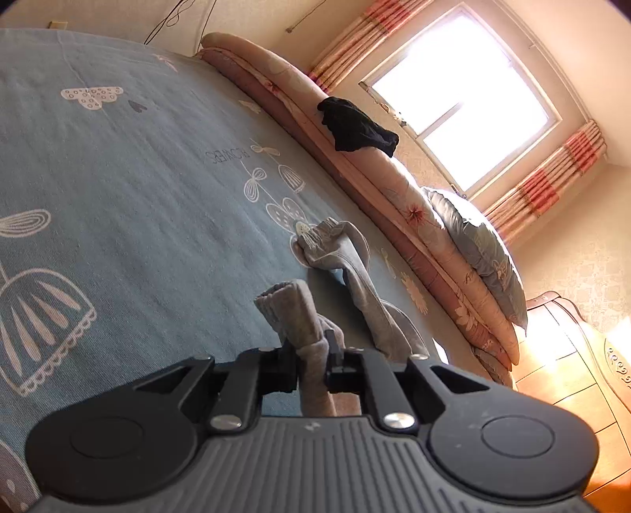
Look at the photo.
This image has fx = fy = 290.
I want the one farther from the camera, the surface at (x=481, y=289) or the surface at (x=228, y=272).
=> The surface at (x=481, y=289) sits farther back.
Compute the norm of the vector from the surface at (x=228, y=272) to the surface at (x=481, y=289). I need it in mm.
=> It comes to 1037 mm.
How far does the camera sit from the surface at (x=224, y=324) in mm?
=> 288 mm, roughly.
